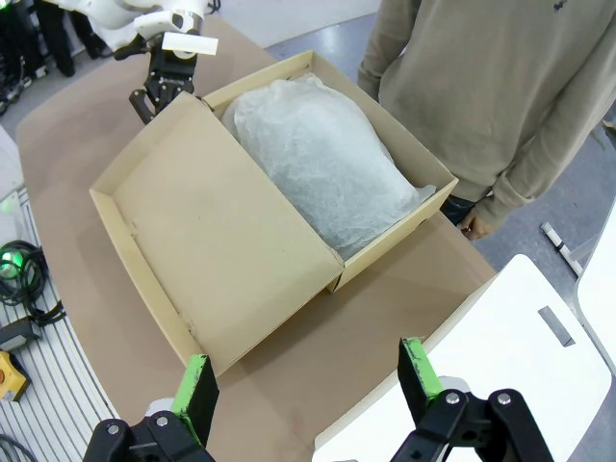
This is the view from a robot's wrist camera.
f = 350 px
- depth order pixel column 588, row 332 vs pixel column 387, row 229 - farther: pixel column 588, row 332
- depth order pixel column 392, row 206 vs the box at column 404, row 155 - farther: the box at column 404, row 155
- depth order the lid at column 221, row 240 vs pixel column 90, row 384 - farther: pixel column 90, row 384
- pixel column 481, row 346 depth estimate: 392 mm
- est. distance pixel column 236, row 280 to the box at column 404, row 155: 312 mm
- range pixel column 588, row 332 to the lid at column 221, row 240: 687 mm
